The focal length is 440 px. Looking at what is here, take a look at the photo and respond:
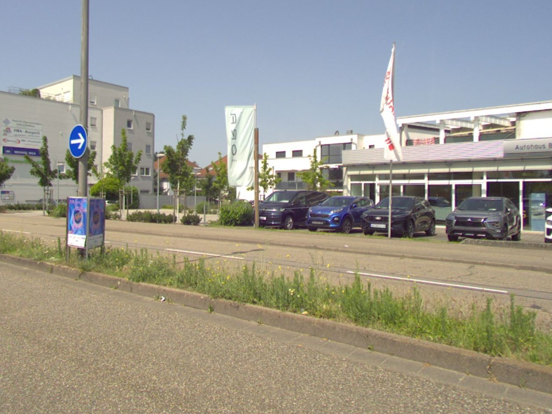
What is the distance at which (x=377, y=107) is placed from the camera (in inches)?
626

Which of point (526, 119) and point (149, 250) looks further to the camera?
point (526, 119)

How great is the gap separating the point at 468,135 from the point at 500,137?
69.5 inches

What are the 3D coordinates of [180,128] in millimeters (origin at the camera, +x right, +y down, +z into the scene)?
(-5201, -4125, 23175)

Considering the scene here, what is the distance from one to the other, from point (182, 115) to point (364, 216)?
36.9ft

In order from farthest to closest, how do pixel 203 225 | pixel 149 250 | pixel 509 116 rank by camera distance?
pixel 509 116
pixel 203 225
pixel 149 250

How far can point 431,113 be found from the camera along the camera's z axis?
1155 inches

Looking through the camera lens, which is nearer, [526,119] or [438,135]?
[526,119]

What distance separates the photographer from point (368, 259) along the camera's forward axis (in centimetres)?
1189

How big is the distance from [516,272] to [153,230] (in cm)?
1499

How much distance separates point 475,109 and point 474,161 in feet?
21.1

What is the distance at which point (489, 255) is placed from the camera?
12.2 metres

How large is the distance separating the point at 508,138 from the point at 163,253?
23260 mm

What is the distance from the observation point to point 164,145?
23131 millimetres

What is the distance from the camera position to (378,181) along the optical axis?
1050 inches

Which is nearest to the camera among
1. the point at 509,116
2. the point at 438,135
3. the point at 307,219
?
the point at 307,219

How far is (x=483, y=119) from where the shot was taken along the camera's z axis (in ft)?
93.9

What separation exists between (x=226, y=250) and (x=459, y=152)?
15.8m

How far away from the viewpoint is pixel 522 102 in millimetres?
26333

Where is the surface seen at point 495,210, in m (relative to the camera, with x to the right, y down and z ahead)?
(7.60, 0.11, 16.24)

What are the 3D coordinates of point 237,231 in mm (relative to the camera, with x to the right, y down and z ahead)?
(-1681, 1026, 19007)

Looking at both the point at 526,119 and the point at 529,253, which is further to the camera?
the point at 526,119

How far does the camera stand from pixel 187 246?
1407 cm
